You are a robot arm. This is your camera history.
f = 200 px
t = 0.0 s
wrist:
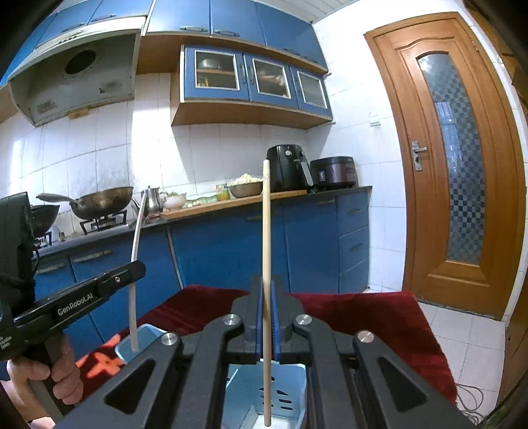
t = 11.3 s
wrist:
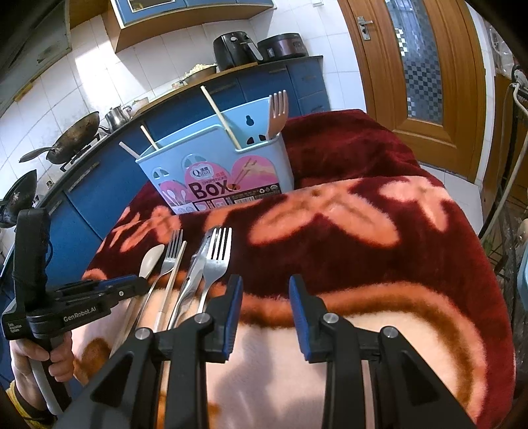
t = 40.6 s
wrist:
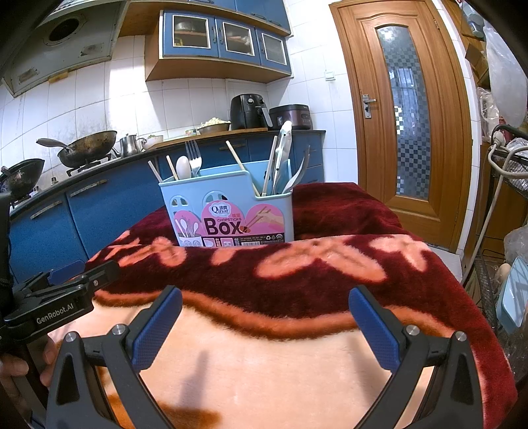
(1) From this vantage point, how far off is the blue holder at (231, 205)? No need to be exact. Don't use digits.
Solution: twenty-six centimetres
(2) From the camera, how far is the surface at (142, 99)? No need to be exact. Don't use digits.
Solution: eighty-eight centimetres
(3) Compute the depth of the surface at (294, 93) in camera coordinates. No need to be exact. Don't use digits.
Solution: one hundred thirty-nine centimetres
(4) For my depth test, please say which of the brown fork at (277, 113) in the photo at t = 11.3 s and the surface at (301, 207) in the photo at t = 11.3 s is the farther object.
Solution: the surface at (301, 207) in the photo at t = 11.3 s
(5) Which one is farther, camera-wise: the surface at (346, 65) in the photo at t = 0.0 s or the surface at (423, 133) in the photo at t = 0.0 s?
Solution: the surface at (346, 65) in the photo at t = 0.0 s
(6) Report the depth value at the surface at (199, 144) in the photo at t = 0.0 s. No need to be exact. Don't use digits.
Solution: one hundred eleven centimetres
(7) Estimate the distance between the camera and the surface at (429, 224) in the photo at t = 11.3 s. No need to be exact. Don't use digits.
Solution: fourteen centimetres
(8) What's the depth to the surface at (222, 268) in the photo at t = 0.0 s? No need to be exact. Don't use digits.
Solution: seventy-two centimetres
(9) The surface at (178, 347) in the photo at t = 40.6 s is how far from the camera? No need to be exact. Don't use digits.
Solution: thirteen centimetres
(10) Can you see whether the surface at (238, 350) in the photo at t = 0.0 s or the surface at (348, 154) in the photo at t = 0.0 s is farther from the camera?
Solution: the surface at (348, 154) in the photo at t = 0.0 s
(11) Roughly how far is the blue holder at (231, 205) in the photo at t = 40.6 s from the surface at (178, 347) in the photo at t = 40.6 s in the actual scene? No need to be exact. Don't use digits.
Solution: eighteen centimetres
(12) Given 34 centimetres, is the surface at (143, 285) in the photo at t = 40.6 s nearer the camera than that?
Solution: yep
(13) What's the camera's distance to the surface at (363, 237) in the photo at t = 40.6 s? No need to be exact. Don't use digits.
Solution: twenty-four centimetres
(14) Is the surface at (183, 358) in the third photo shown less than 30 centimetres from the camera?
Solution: yep
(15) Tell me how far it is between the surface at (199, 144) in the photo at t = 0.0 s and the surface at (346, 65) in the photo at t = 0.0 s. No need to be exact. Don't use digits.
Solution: one hundred twenty-two centimetres
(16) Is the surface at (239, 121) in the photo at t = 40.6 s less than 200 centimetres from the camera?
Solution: yep
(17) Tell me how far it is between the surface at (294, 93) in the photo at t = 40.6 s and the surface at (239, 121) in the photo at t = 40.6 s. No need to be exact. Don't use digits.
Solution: sixty-four centimetres
